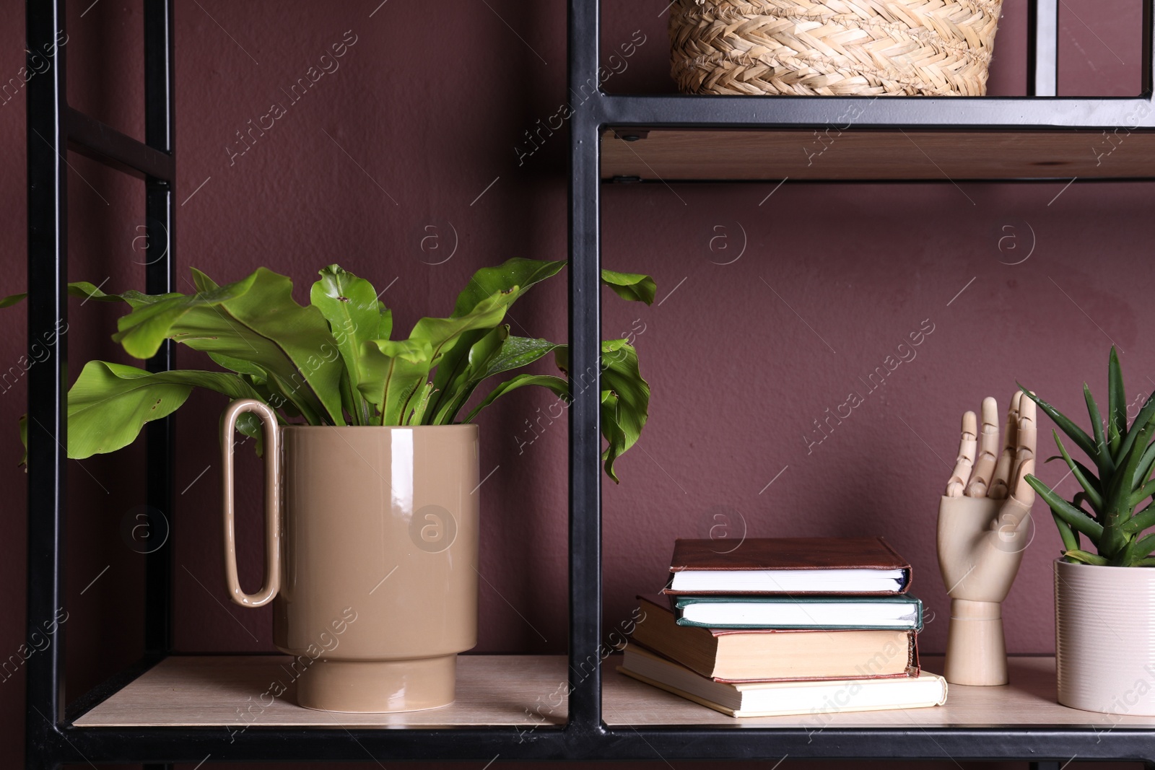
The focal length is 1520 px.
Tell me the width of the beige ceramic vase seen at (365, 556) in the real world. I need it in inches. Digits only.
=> 6.0
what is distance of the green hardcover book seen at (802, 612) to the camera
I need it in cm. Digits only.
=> 94.2
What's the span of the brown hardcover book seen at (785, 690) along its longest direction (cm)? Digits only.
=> 20.1
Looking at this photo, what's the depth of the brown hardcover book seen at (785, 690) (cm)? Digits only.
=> 92.3
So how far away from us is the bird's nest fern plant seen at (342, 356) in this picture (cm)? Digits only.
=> 91.5
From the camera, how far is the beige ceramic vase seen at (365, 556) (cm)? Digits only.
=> 91.5
